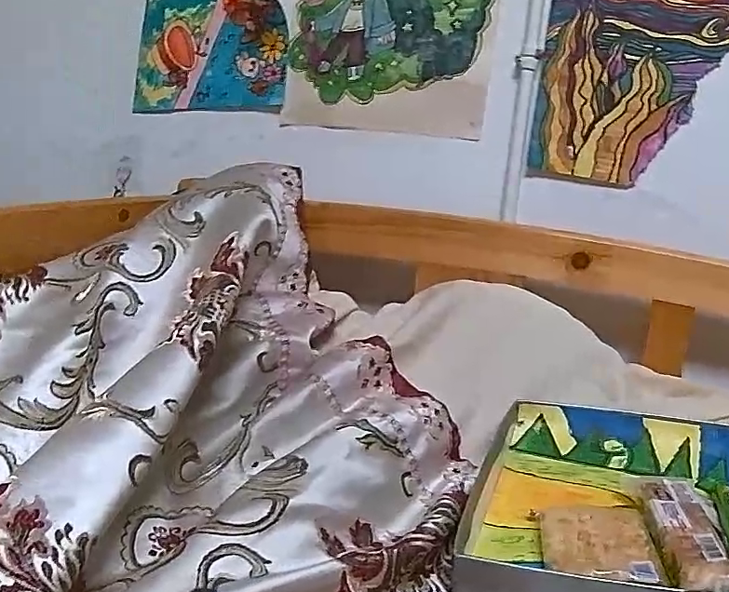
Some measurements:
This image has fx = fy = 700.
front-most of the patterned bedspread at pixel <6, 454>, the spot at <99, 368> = the patterned bedspread at pixel <6, 454>
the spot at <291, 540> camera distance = 37 centimeters
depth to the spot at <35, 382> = 42 centimeters
